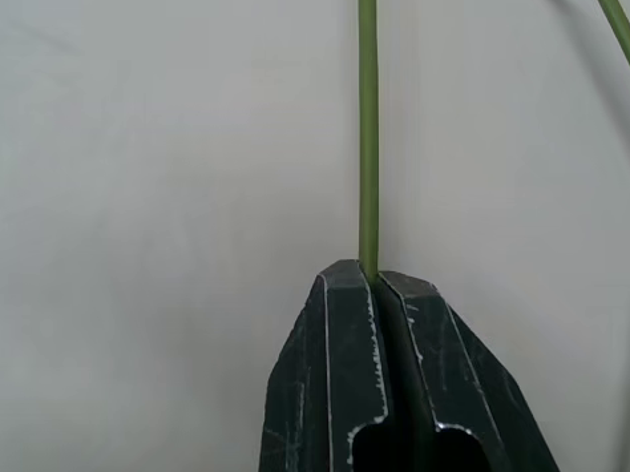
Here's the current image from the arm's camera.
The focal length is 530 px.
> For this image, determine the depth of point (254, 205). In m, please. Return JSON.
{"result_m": 0.130}
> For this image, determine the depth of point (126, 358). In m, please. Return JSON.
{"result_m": 0.111}
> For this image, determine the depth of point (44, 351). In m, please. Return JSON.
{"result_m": 0.109}
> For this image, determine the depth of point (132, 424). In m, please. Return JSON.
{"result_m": 0.105}
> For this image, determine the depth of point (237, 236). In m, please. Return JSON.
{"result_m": 0.126}
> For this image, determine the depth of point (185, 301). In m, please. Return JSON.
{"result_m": 0.118}
